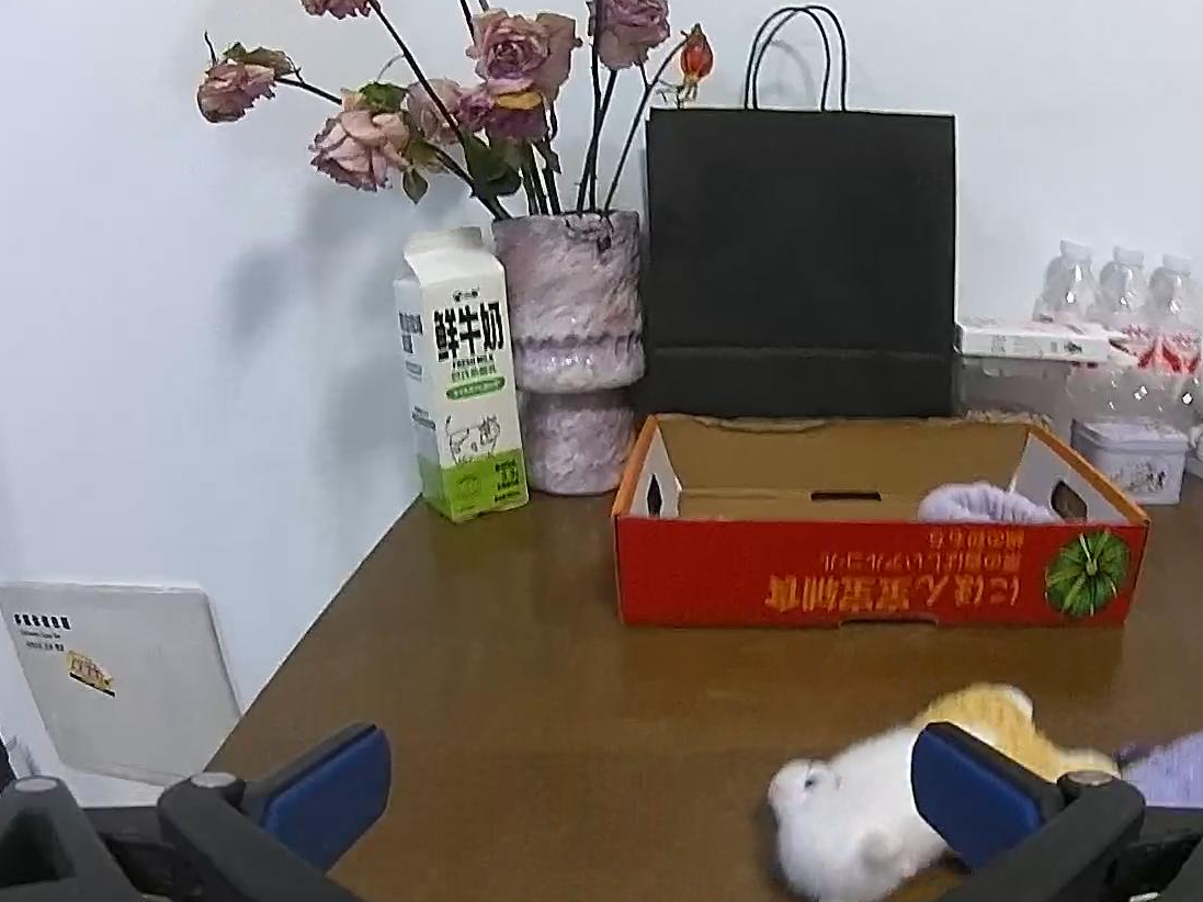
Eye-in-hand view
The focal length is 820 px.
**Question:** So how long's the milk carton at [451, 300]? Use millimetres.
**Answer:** 234 mm.

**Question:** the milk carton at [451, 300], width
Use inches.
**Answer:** 3.4 in.

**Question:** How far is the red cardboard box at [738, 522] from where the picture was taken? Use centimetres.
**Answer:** 45.5 cm.

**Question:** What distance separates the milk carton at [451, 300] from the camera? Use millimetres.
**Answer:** 603 mm.

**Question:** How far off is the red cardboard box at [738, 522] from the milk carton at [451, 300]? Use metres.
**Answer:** 0.305 m.

